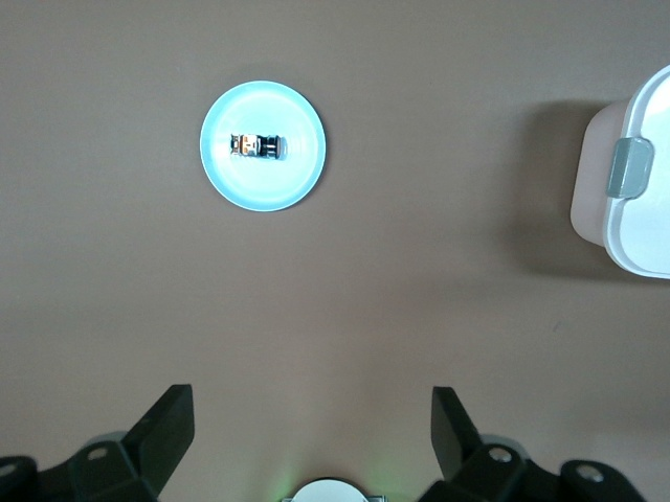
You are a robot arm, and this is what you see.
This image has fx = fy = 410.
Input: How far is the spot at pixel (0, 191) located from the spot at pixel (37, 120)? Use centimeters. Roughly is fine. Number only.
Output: 13
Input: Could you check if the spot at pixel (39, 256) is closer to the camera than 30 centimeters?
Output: no
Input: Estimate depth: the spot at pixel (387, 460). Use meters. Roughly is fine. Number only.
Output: 0.70
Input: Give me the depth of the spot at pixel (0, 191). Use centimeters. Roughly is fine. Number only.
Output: 64
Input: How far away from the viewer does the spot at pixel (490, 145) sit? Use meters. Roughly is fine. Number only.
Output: 0.59
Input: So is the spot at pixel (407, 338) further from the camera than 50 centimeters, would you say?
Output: yes
